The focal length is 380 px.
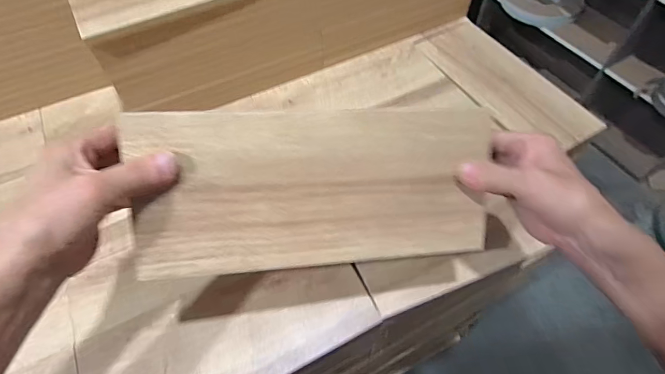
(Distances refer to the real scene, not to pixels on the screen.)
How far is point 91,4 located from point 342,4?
0.33 meters

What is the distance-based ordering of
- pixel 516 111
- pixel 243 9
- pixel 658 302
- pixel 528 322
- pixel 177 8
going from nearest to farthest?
pixel 658 302, pixel 177 8, pixel 243 9, pixel 516 111, pixel 528 322

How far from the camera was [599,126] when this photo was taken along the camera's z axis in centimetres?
57.4

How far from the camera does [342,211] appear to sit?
1.073 ft

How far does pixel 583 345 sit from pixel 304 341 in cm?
161.1

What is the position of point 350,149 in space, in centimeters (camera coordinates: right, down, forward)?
(1.5, -3.0, 31.3)

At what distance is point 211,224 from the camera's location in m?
0.31

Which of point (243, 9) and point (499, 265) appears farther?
point (243, 9)

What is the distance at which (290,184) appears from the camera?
1.024 feet

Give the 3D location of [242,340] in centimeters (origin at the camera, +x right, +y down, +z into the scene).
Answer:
(-9.6, 16.3, 40.9)

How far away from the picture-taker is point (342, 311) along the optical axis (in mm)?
423

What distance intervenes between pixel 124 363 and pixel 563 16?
2.57 meters

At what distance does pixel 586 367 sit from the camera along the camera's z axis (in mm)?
1530

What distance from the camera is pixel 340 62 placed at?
2.154ft

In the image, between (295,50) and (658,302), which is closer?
(658,302)

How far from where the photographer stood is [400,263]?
449 millimetres

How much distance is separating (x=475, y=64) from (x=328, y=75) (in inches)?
9.97

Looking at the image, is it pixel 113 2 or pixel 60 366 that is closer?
pixel 60 366

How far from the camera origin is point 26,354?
1.307 feet

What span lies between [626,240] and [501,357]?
5.355 ft

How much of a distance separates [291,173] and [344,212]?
0.06m

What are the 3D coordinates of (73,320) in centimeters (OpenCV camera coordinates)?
(-28.6, 14.8, 42.5)

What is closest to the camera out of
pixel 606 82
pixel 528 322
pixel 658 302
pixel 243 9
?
pixel 658 302
